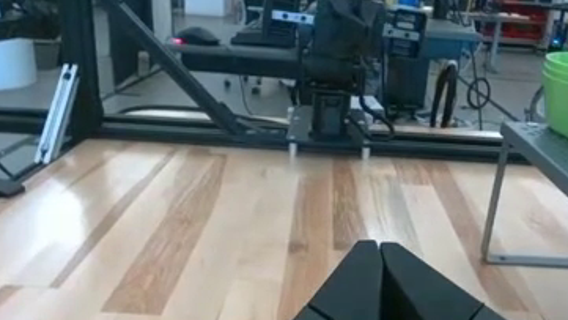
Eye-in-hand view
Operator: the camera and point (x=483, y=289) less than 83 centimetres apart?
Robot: Yes.
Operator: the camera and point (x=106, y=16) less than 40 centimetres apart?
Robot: No.
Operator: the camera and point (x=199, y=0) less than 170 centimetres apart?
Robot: No.
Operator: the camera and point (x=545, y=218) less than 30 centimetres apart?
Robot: No.
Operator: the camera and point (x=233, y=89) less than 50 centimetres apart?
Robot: No.
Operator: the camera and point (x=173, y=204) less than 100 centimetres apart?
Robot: Yes.
